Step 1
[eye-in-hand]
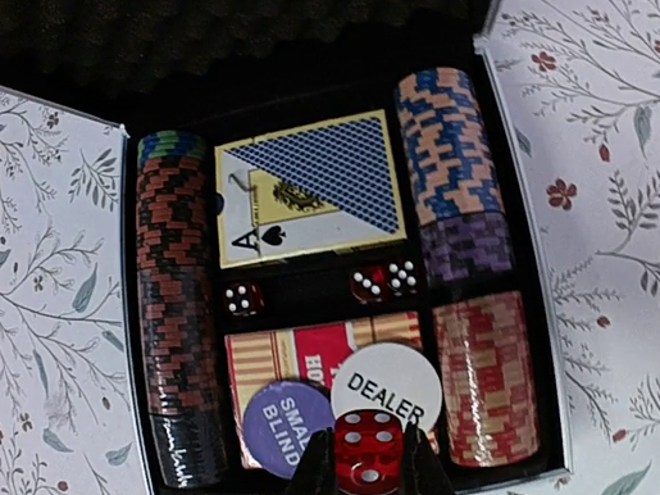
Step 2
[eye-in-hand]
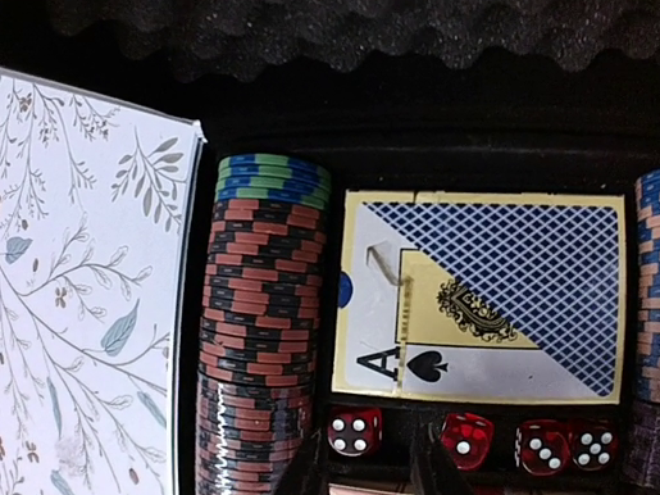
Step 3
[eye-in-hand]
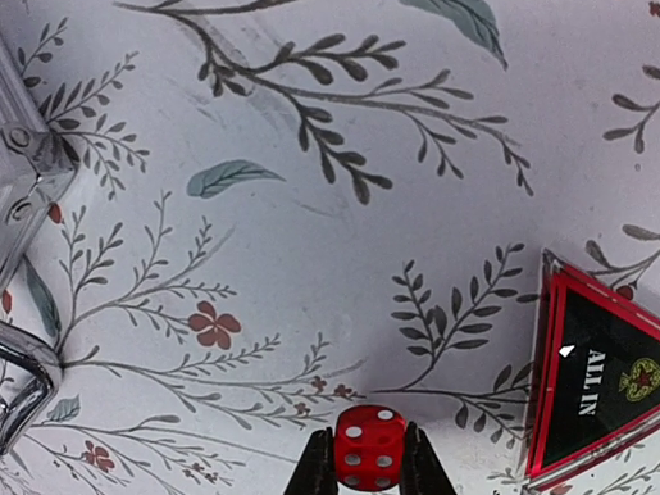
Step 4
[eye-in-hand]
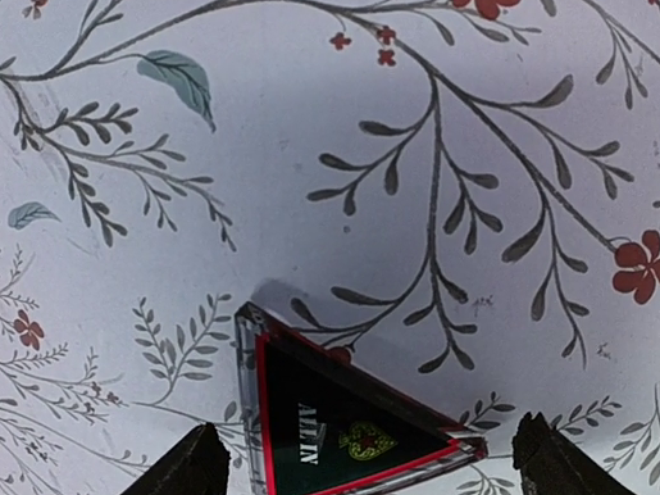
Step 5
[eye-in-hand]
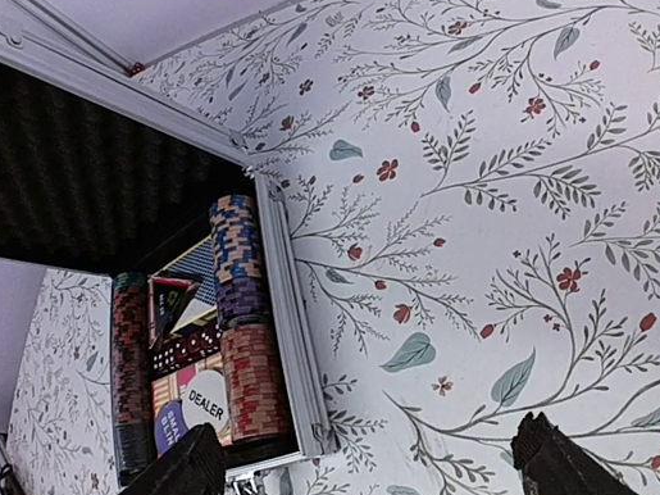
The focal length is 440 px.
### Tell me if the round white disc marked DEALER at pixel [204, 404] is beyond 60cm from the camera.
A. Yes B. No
B.

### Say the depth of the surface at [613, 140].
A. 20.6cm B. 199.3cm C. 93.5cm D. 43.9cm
A.

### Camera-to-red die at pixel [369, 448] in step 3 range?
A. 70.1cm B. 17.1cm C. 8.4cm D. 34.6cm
C.

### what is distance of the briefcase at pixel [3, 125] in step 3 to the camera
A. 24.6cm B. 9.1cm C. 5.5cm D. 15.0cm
B.

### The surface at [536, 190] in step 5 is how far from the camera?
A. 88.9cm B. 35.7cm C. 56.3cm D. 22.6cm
D.

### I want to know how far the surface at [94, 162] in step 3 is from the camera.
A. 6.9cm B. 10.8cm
B.

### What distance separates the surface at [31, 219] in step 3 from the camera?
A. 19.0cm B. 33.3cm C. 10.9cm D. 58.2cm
C.

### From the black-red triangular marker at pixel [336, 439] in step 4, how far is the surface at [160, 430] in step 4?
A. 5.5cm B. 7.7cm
A.

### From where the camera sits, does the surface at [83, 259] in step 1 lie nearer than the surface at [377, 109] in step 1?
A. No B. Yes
A.

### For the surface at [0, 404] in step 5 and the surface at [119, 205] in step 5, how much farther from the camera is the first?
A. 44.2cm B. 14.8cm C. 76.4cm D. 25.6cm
D.

